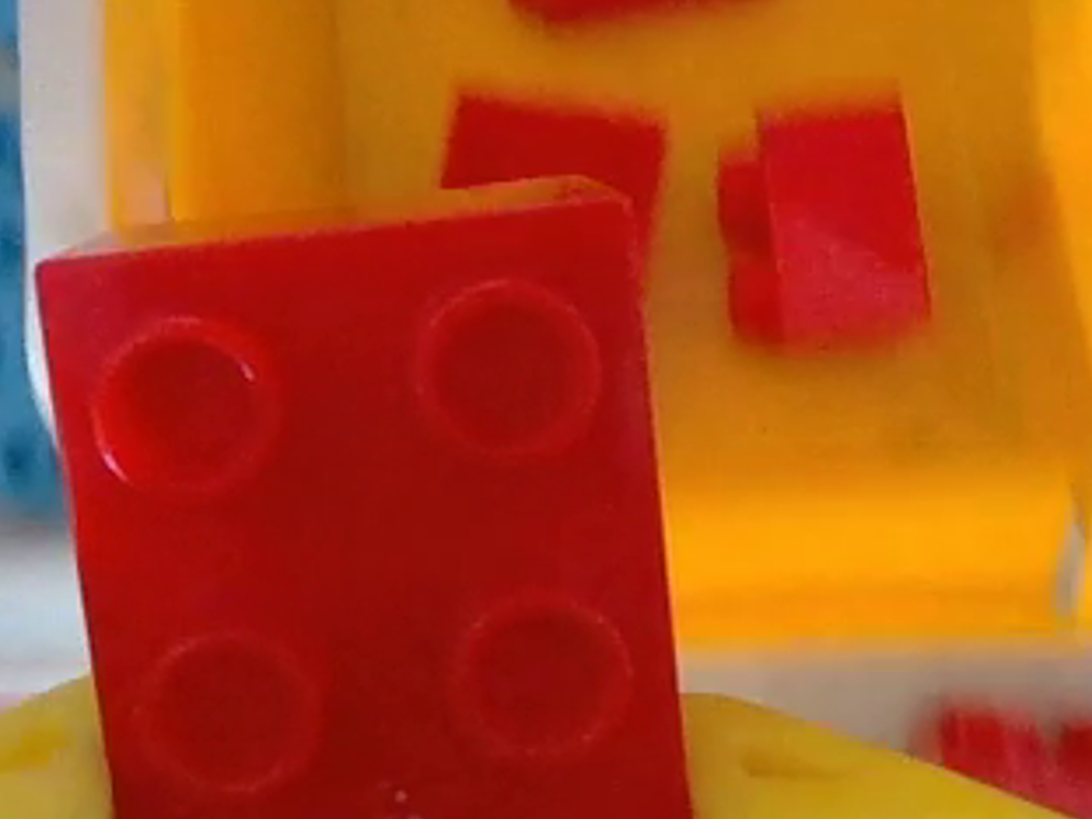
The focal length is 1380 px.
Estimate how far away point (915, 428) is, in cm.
20.2
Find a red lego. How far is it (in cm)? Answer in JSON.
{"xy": [362, 439], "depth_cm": 6.8}
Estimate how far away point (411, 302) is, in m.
0.068
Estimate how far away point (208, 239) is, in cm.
6.8
